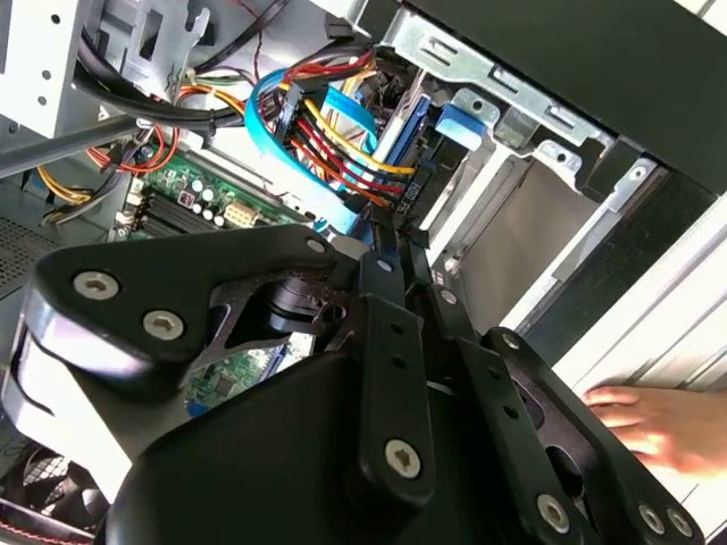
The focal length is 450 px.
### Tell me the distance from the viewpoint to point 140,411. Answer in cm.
about 7 centimetres

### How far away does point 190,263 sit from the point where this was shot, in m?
about 0.08 metres

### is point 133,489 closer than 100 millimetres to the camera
yes

